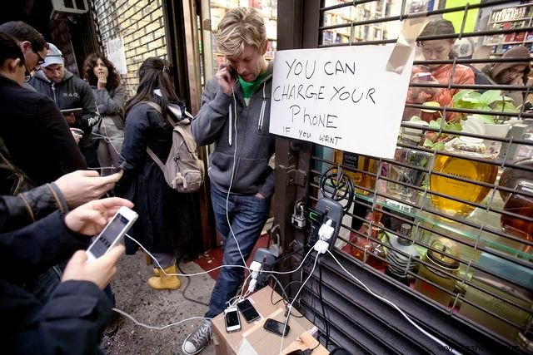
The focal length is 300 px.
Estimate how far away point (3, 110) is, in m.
0.767
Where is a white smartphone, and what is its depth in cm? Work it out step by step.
Location: (112, 233)
Edges: (87, 261), (132, 210)
Size in the image = sqrt((132 - 87)^2 + (261 - 210)^2) = 68 px
True size ≈ 12.8 cm
Distance from the camera = focal length * true size / size in the image = 300 * 12.8 / 68 = 56.5 cm
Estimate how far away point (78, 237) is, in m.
0.567
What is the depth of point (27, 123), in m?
0.804
